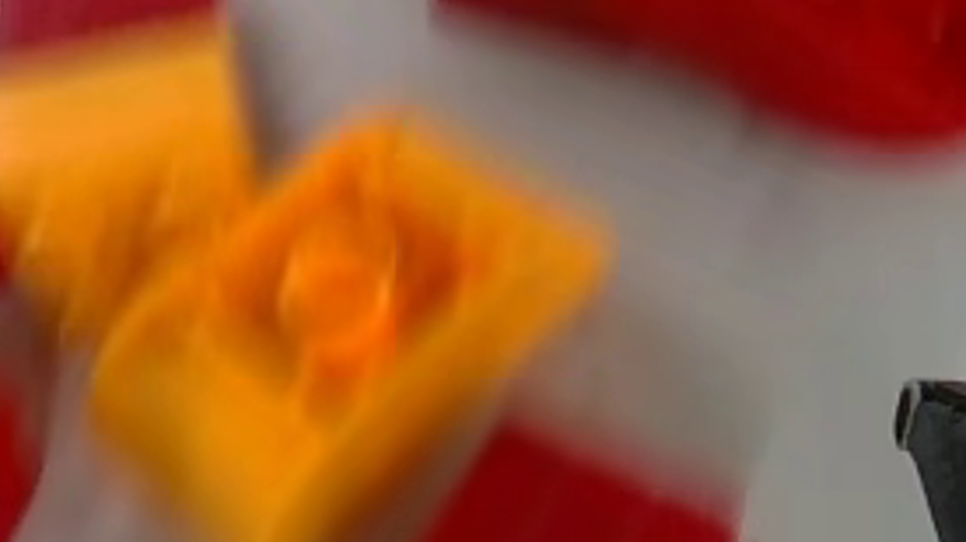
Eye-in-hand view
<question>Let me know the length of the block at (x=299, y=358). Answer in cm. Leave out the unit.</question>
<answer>5.1</answer>
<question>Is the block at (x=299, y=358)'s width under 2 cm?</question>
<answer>no</answer>
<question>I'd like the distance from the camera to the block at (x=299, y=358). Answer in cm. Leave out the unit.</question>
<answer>14.4</answer>
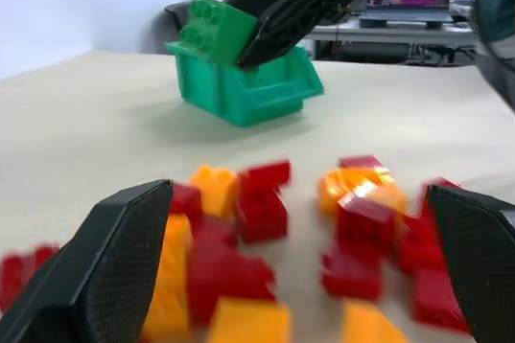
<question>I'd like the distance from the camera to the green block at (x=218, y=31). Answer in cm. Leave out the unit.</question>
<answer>21.5</answer>
